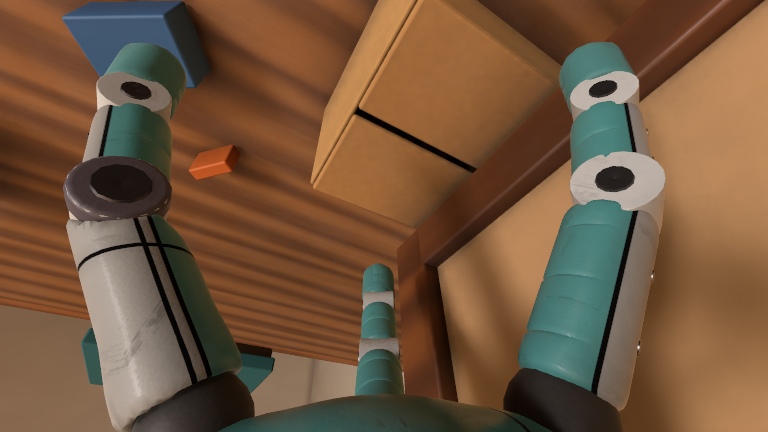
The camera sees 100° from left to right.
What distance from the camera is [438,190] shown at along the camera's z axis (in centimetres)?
20.4

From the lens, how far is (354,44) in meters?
0.228

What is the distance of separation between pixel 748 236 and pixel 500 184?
3.45 inches

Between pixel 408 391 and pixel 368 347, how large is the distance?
67 mm

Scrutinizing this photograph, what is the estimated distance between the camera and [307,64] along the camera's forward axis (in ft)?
0.779

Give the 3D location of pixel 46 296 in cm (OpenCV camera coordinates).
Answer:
(-48.4, 11.6, 46.8)

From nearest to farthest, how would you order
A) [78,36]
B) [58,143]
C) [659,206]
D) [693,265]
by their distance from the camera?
[659,206] → [693,265] → [78,36] → [58,143]

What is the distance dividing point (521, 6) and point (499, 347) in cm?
21.1

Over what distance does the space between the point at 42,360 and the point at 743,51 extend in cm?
196.2

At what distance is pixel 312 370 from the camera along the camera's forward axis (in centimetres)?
177.6

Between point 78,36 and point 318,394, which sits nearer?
point 78,36

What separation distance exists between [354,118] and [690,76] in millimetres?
131

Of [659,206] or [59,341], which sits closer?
[659,206]

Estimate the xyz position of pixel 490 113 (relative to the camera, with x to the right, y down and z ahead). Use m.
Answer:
(0.054, -0.052, 0.165)

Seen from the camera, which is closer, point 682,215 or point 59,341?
point 682,215

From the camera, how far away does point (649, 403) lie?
0.090 metres

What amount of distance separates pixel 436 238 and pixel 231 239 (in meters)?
0.282

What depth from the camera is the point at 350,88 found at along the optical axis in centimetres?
18.8

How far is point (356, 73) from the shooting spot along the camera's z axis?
18.7 centimetres

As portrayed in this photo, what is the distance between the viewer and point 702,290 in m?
0.088

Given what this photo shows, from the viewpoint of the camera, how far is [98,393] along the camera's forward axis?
1.300 metres

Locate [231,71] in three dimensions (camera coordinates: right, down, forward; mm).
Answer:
(-112, -106, 240)

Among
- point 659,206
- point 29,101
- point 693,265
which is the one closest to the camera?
point 659,206
